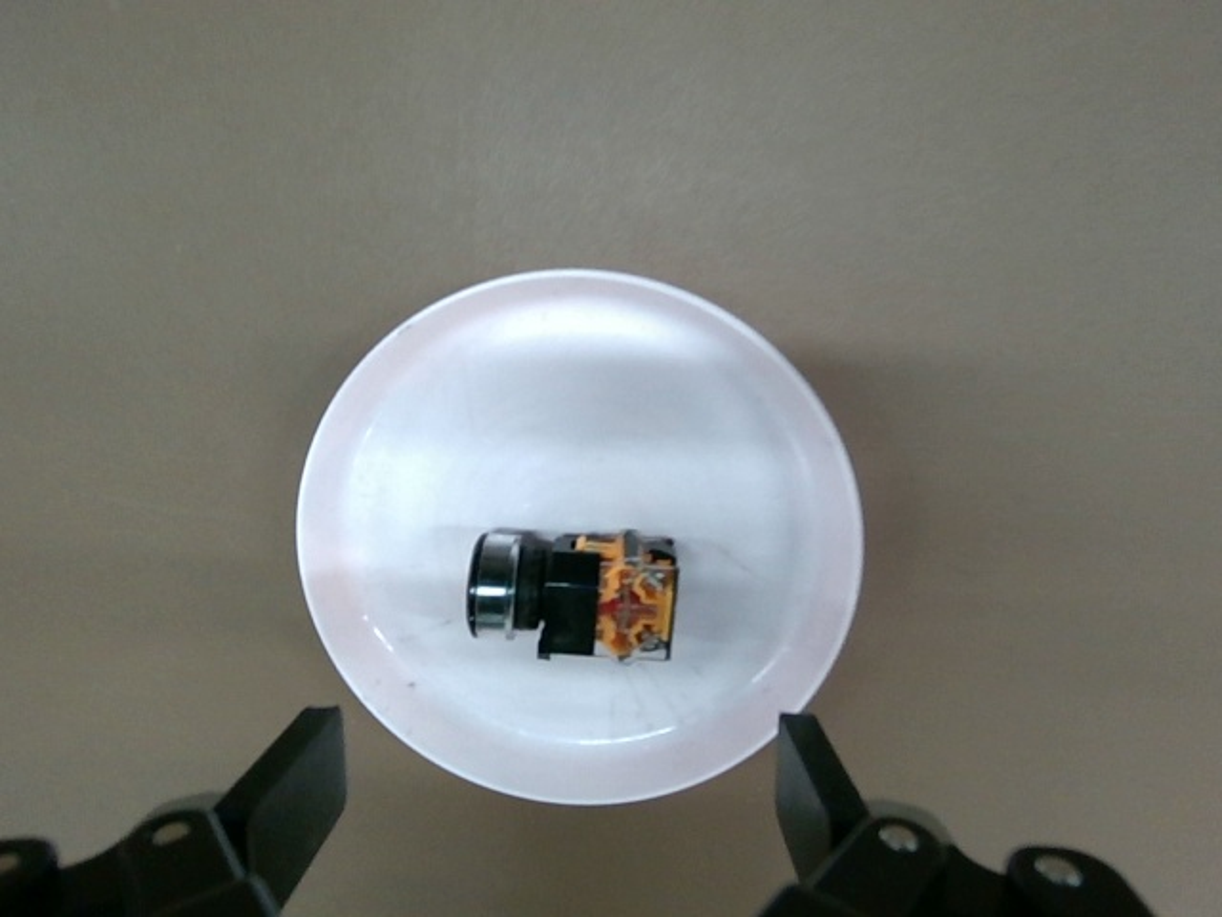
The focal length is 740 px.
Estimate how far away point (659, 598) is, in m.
0.234
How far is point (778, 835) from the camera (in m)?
0.285
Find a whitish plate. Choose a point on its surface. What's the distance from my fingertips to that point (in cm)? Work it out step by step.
Where the fingertips would meet: at (566, 730), depth ≈ 16.4 cm
Whitish plate: at (558, 402), depth ≈ 24.8 cm
Forward = object depth - fingertip depth = 24.8 - 16.4 = 8.4 cm
Right of the fingertips ≈ -0.8 cm
Down from the fingertips ≈ -8.0 cm
Straight-line distance = √(forward² + right² + down²) = √(8.4² + (-0.8)² + (-8.0)²) = 11.6 cm
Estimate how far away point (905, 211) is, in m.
0.232
